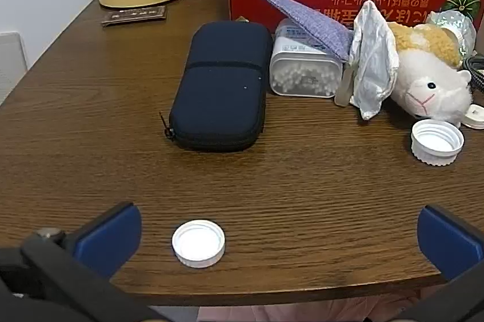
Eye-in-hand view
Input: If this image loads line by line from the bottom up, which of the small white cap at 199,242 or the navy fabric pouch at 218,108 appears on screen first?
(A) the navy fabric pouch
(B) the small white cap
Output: (B)
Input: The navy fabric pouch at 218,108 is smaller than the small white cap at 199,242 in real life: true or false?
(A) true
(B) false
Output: (B)
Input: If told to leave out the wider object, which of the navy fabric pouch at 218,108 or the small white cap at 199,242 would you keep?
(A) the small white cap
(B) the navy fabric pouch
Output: (A)
